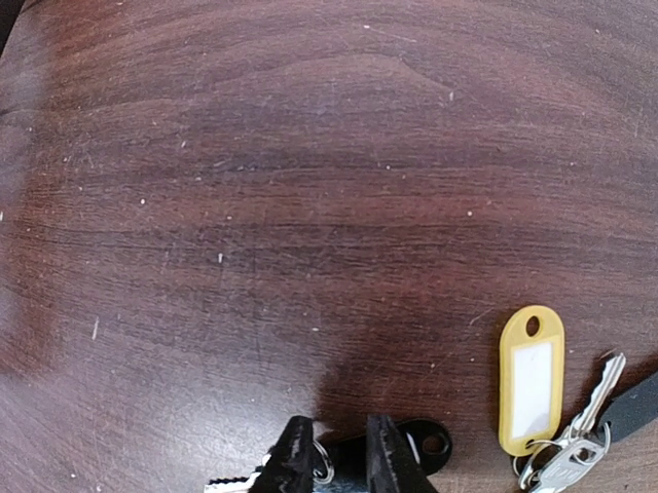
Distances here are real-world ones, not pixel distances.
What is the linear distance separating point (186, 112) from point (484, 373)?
0.437 ft

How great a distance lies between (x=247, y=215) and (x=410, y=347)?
64 mm

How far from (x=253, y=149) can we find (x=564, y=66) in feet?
0.362

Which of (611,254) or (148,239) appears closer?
(611,254)

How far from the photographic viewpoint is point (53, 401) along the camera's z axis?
125 mm

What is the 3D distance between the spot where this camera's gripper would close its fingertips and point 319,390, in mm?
14

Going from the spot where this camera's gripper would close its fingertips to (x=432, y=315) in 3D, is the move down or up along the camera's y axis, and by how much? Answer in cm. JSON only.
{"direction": "up", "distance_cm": 3.4}

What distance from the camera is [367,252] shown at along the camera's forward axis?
0.329ft

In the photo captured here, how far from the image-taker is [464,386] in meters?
0.093

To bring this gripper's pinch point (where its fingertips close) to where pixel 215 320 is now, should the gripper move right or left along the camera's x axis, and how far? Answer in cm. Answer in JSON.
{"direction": "left", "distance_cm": 4.1}

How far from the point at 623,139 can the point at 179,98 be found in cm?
15.9

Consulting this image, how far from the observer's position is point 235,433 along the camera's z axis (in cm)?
10.6

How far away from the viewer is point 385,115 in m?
0.101

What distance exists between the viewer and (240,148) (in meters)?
0.109

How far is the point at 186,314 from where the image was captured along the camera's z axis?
11.0 centimetres

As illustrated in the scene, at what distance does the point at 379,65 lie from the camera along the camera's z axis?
0.333 feet

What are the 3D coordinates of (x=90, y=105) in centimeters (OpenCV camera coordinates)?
(-11.2, -6.3, 12.5)

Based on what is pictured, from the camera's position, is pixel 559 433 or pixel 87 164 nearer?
pixel 559 433

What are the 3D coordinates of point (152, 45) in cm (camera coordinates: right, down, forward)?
(-7.8, -8.5, 12.0)

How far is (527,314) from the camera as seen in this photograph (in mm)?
88

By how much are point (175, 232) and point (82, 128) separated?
78 millimetres

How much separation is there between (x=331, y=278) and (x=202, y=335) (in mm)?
49

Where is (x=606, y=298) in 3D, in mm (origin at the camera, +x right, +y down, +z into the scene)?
(86, 17, 86)

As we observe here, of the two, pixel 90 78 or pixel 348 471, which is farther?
pixel 90 78

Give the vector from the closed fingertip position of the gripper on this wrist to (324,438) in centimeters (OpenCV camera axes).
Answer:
(-0.5, 0.8, 0.8)
